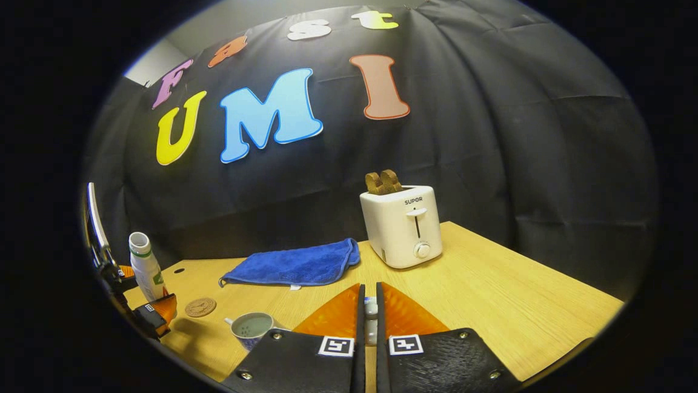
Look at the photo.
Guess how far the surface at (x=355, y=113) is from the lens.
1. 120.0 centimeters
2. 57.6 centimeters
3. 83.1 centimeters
2
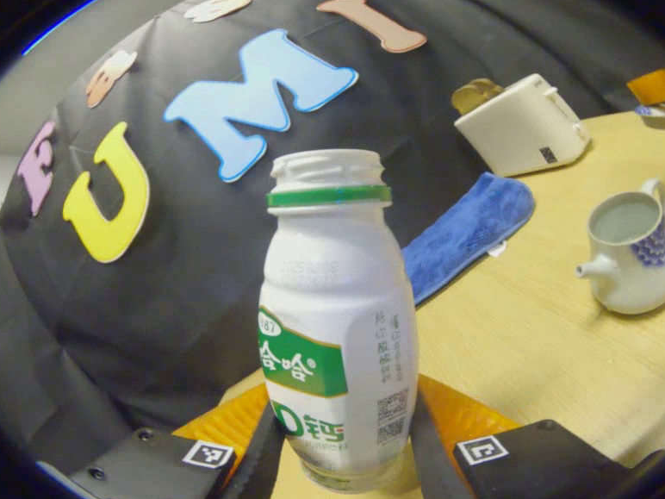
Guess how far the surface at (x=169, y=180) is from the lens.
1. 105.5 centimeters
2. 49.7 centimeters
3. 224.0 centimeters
2
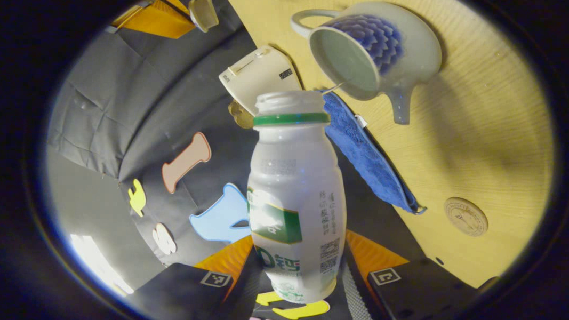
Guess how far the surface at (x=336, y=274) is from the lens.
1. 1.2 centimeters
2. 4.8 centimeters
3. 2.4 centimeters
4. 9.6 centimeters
4
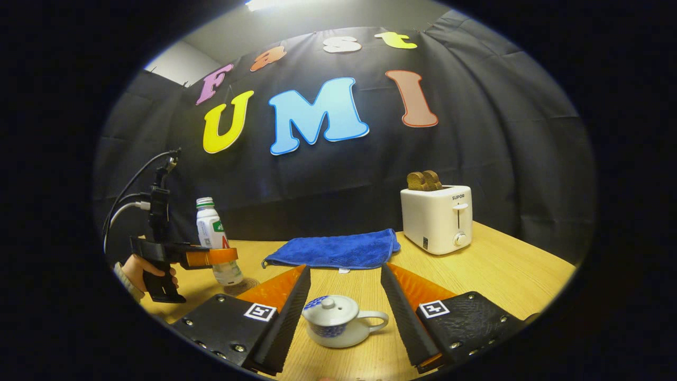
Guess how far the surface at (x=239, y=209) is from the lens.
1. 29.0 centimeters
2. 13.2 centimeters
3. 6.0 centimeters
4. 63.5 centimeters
4
